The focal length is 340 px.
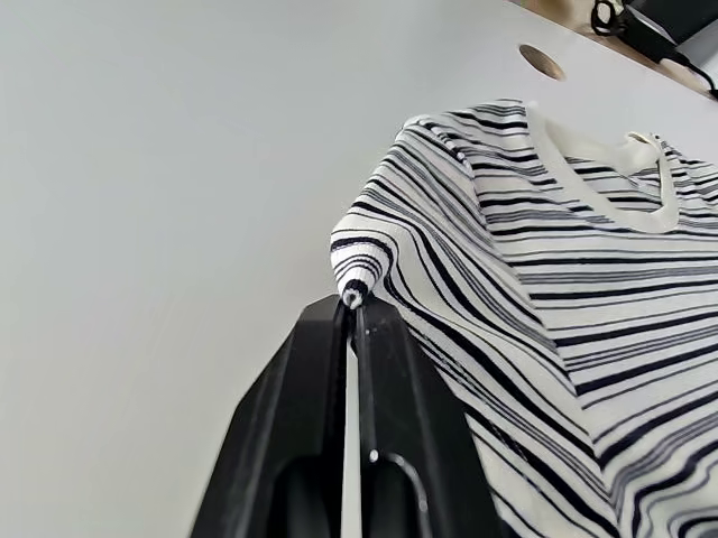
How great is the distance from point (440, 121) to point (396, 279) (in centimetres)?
12.4

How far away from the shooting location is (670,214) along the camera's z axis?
24.7 centimetres

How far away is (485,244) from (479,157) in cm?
6.2

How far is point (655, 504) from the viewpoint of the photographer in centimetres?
12.7

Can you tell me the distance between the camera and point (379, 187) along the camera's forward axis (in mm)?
151

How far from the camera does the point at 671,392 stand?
0.160 meters

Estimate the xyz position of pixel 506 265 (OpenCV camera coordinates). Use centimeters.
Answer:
(7.0, -1.0, 16.4)

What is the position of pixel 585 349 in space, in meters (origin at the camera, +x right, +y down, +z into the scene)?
(0.102, 0.029, 0.156)

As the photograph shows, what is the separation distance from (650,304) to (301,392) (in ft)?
0.693

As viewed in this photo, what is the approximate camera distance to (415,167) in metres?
0.163

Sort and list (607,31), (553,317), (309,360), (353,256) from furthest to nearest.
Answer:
(607,31)
(553,317)
(353,256)
(309,360)

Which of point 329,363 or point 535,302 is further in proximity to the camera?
point 535,302

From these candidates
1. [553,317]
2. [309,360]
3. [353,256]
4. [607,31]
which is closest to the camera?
[309,360]

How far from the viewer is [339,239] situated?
5.17 inches

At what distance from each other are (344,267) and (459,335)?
0.051 m

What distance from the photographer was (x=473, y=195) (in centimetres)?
17.8

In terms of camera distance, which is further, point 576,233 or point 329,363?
point 576,233

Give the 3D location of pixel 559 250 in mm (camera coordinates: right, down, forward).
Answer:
(105, -19, 182)

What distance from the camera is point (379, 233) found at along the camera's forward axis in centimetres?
12.2

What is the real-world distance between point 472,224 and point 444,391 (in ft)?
0.402

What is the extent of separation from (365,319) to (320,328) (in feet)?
0.035

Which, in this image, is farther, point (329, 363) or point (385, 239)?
point (385, 239)

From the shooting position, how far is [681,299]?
0.654 feet
